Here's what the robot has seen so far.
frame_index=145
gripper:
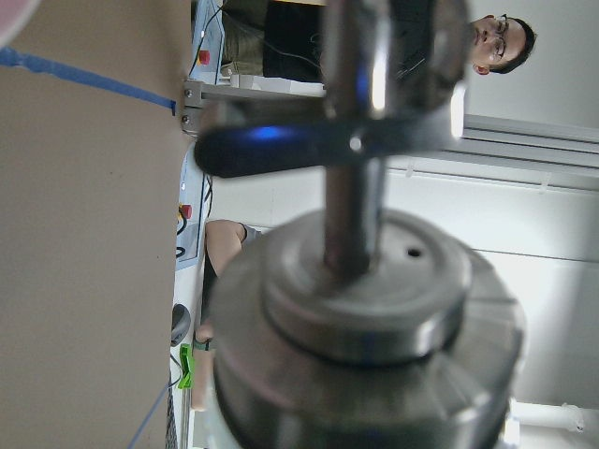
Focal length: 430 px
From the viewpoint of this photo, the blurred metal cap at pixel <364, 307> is 11.3 cm away.
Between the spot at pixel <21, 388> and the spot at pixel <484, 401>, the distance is 29.3 cm.
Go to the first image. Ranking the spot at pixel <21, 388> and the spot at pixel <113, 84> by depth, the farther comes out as the spot at pixel <113, 84>.
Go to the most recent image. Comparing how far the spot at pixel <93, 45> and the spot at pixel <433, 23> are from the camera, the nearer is the spot at pixel <433, 23>.
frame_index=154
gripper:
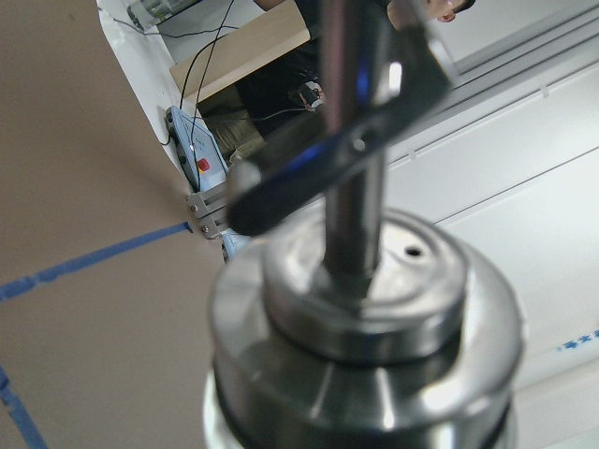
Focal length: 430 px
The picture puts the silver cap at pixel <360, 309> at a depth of 11.3 cm.
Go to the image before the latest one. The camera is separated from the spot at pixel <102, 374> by 40.6 cm.
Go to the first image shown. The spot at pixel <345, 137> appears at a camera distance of 10.4 cm.
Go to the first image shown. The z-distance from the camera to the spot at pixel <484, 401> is 10.5 cm.
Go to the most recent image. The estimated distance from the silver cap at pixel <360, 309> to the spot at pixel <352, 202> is 2.8 cm.
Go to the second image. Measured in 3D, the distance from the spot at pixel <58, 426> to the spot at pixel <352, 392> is 24.2 cm.
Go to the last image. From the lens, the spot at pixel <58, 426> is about 26.6 cm away.
